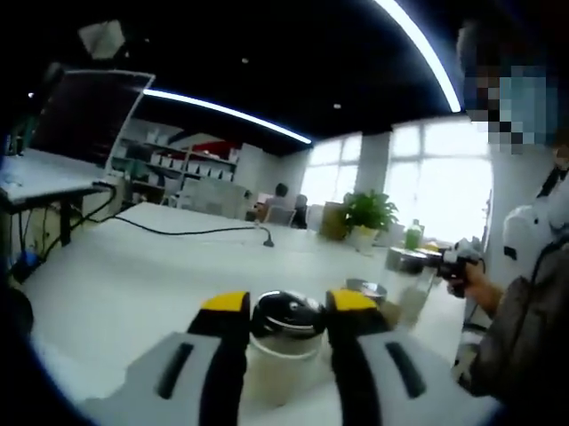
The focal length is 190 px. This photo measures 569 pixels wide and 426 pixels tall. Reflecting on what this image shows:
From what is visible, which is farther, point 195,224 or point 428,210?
point 428,210

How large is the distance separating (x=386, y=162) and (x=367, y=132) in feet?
2.666

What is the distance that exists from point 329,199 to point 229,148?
3.202 meters

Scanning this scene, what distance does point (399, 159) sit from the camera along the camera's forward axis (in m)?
2.502

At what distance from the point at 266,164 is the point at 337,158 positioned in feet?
8.309

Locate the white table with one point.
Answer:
(116, 284)

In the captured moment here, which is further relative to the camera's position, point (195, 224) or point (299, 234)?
point (299, 234)

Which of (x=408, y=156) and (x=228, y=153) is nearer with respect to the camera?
(x=408, y=156)

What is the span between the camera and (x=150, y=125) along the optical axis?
3.554m

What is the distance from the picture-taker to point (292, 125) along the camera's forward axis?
13.841 feet

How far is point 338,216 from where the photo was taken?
47.16 inches

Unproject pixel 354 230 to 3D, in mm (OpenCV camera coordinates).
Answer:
(364, 110, 992)

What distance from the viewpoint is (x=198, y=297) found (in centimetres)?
21.2

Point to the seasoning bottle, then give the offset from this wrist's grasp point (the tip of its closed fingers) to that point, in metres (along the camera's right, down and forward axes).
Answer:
(284, 318), offset (0.000, 0.009, -0.034)

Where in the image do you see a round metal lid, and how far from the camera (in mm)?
(366, 290), 148 mm

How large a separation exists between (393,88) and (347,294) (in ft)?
10.345

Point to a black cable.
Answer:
(190, 233)

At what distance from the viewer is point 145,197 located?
3741mm

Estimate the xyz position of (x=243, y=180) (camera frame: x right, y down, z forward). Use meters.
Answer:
(-1.313, -0.858, 5.149)

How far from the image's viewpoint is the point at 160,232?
16.52 inches

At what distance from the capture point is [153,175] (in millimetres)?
3871

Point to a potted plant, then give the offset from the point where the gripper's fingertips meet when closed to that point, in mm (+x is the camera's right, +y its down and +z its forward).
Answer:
(366, 211), offset (456, -44, 899)
